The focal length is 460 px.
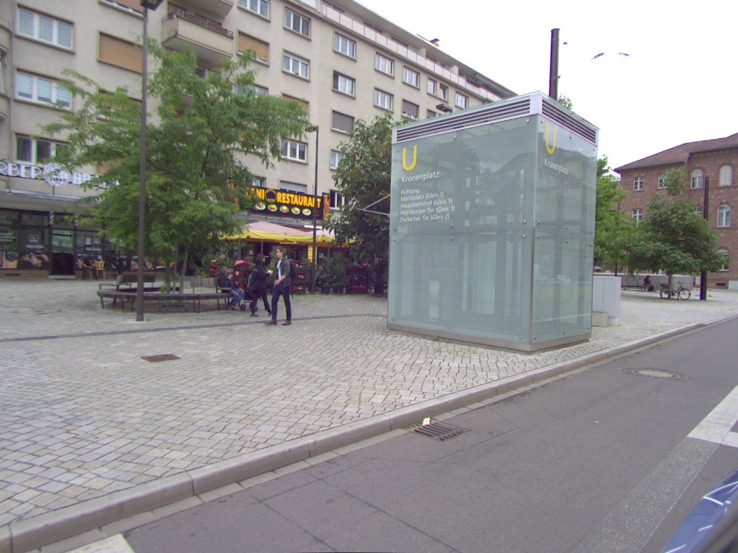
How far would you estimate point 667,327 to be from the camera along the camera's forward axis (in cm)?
1236

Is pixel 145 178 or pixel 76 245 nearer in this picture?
pixel 145 178

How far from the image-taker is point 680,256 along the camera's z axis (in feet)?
92.3

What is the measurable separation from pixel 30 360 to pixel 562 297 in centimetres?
889

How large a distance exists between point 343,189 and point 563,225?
13418 mm

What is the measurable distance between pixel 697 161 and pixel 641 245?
3979cm

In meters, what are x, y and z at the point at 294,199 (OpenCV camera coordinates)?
(-4.62, -4.58, 27.92)

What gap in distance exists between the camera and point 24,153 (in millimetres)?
20158

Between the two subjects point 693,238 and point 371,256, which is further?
point 693,238

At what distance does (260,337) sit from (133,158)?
6.30 meters

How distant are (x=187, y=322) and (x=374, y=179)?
9.45 meters

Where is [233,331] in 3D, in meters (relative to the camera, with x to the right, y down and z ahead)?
(-2.92, 1.14, 9.78)

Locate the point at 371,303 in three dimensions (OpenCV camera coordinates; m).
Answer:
(0.09, 0.96, 16.97)

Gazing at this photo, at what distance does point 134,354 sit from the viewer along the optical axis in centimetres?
737

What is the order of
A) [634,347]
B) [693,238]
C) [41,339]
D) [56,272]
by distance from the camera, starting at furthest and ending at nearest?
1. [693,238]
2. [56,272]
3. [634,347]
4. [41,339]

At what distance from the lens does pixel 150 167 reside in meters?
12.7

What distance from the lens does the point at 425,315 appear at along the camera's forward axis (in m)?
9.65

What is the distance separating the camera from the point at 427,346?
8532mm

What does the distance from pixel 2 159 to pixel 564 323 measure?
2314 centimetres

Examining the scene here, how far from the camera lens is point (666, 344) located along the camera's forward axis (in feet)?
33.8

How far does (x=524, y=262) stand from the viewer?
8.12m

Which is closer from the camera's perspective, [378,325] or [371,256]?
[378,325]

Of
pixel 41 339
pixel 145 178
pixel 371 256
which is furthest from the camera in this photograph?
pixel 371 256
